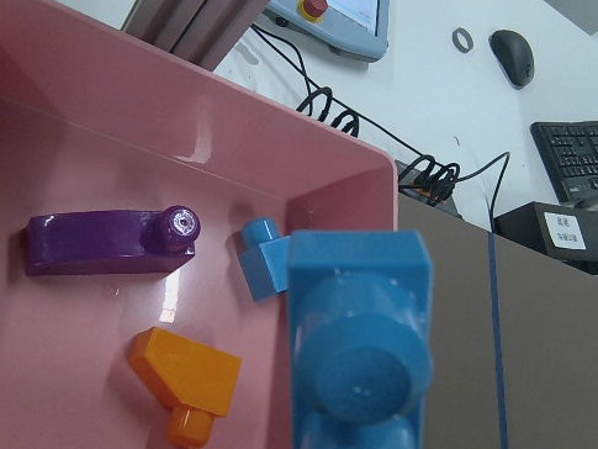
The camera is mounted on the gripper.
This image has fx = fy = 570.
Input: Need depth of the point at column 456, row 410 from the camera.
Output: ~51.4 cm
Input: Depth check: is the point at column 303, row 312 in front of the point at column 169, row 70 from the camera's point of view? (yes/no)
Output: yes
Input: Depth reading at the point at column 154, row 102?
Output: ~38.0 cm
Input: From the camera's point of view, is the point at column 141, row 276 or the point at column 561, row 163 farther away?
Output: the point at column 561, row 163
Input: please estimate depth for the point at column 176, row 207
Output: ~36.0 cm
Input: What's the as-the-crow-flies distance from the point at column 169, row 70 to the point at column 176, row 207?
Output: ~8.4 cm
